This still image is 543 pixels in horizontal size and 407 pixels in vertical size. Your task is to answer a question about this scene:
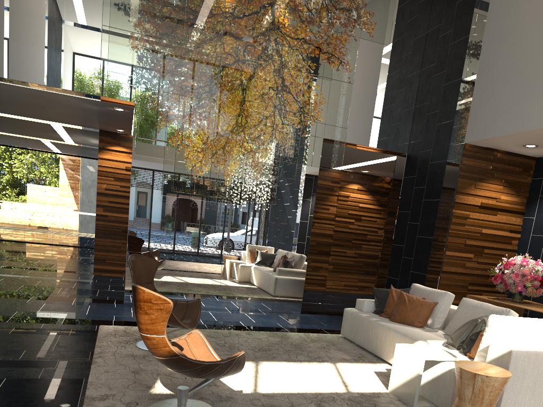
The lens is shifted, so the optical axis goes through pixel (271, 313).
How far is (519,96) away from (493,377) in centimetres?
404

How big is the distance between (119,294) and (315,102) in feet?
13.7

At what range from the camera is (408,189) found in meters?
7.52

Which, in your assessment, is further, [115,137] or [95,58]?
[115,137]

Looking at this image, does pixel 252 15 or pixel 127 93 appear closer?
pixel 252 15

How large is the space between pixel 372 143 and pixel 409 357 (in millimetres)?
4649

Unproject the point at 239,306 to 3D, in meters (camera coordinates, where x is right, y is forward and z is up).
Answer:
(-0.50, 7.27, 0.12)

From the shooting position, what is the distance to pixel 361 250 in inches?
432

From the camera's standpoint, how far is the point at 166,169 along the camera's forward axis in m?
6.51

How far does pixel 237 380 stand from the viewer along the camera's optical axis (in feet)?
13.2

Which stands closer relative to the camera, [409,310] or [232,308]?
[409,310]

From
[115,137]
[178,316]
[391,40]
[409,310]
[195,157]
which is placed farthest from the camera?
[115,137]

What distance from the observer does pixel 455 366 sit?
3.46 m

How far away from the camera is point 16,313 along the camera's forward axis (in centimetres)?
550

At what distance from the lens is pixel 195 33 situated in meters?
5.42

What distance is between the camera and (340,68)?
6.02 m

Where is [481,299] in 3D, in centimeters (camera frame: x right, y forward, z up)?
(300, 654, 20)

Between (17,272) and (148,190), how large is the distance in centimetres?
366

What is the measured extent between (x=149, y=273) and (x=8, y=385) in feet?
6.20

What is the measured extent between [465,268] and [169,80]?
4.78 meters

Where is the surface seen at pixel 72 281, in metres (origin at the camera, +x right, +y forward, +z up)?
(-3.58, 8.22, 0.58)

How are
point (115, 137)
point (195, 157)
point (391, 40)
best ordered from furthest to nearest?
point (115, 137), point (391, 40), point (195, 157)

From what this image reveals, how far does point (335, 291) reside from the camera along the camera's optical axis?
10996mm
